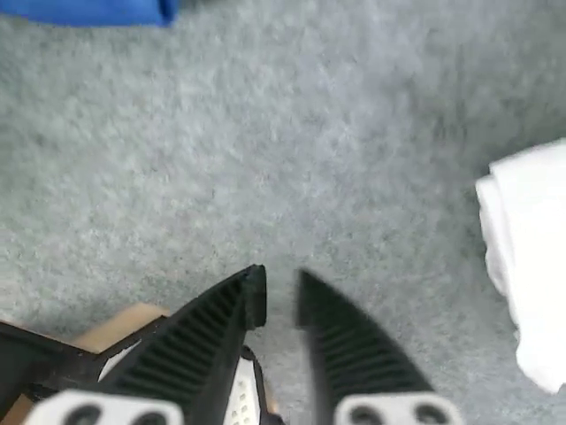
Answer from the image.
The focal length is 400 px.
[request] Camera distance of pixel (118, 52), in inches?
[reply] 7.4 inches
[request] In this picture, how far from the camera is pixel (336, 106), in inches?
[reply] 7.7 inches
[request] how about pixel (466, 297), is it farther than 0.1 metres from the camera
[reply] Yes
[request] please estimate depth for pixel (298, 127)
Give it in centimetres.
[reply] 20.0 centimetres
